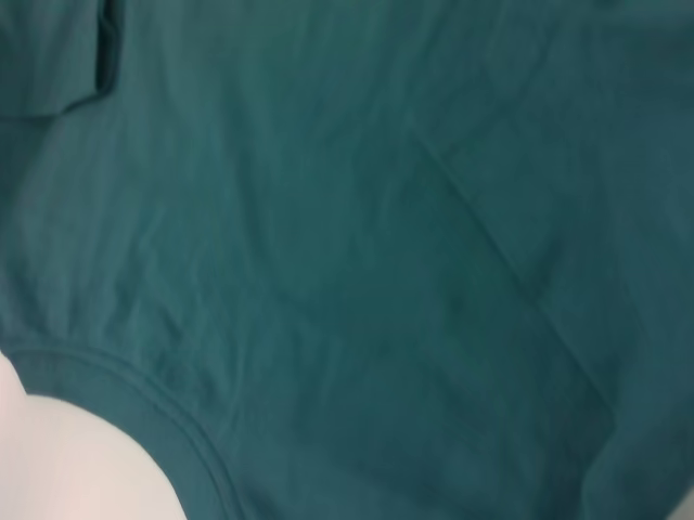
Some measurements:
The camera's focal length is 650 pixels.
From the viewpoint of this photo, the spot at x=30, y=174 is 0.378 m away.
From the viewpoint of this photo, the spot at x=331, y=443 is 0.243 m away.
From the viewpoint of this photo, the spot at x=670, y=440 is 0.184 m away.
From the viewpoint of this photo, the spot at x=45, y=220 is 0.366 m away.
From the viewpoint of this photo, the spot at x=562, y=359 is 0.206 m away.
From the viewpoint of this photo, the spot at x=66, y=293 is 0.347 m away.
